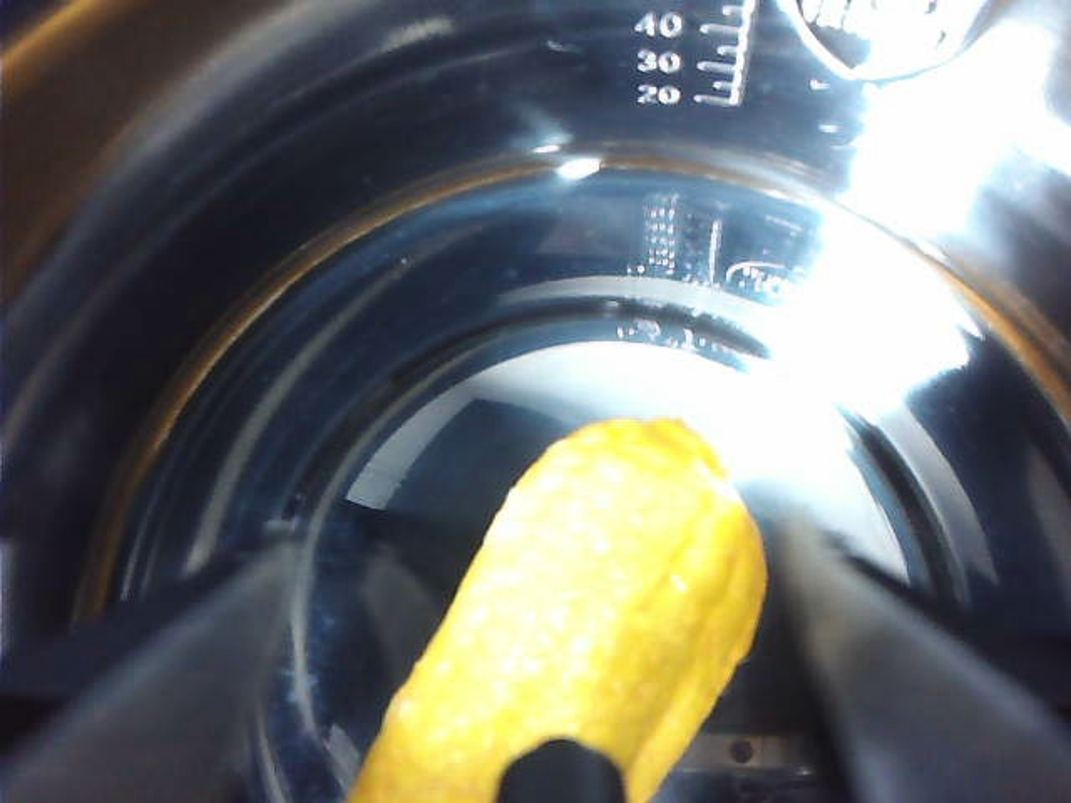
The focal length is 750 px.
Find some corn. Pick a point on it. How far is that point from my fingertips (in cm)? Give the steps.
Where the fingertips would meet: at (548, 544), depth ≈ 13.4 cm
Corn: at (596, 628), depth ≈ 9.1 cm
Ahead = object depth - fingertip depth = 9.1 - 13.4 = -4.3 cm
Right of the fingertips ≈ 0.6 cm
Down from the fingertips ≈ 0.2 cm
Straight-line distance = √(ahead² + right² + down²) = √((-4.3)² + 0.6² + 0.2²) = 4.3 cm
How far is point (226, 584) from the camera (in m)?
0.105
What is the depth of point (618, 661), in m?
0.090
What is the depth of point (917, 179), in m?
0.116
